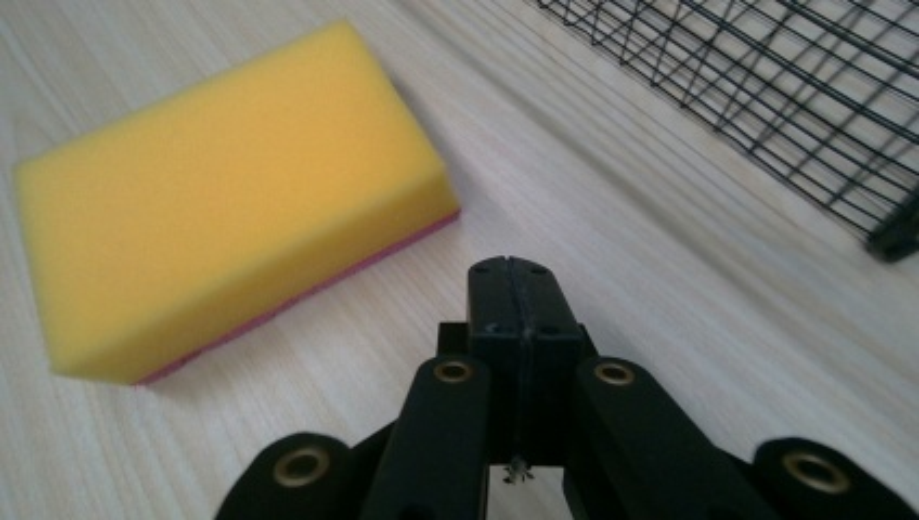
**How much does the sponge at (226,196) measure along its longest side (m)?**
around 0.108 m

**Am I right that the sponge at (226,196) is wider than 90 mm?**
no

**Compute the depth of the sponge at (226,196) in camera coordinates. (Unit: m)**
around 0.126 m

